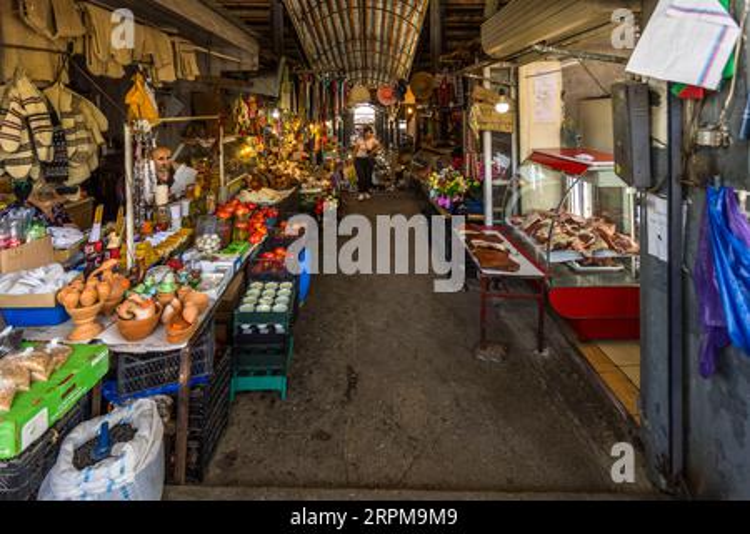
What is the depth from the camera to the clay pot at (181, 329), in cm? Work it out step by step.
Edge pixels: (164, 327), (197, 327)
Real size parallel to the image plane ≈ 18.7 cm
Size in pixels = 197 - 164 = 33 px
Focal length ≈ 590 px
Distance = focal length × real size / size in pixels = 590 × 18.7 / 33 = 334.3 cm
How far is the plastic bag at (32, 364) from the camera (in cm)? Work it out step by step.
Edge pixels: (6, 361), (54, 361)
Real size parallel to the image plane ≈ 22.5 cm
Size in pixels = 54 - 6 = 48 px
Distance = focal length × real size / size in pixels = 590 × 22.5 / 48 = 276.6 cm
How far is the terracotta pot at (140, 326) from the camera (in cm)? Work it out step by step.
Edge pixels: (116, 325), (160, 315)
Real size parallel to the image plane ≈ 25.9 cm
Size in pixels = √((160 - 116)² + (325 - 315)²) = 45 px
Distance = focal length × real size / size in pixels = 590 × 25.9 / 45 = 339.6 cm
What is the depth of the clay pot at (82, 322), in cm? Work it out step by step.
Edge pixels: (85, 306), (85, 342)
Real size parallel to the image plane ≈ 20.7 cm
Size in pixels = 342 - 306 = 36 px
Distance = focal length × real size / size in pixels = 590 × 20.7 / 36 = 339.2 cm
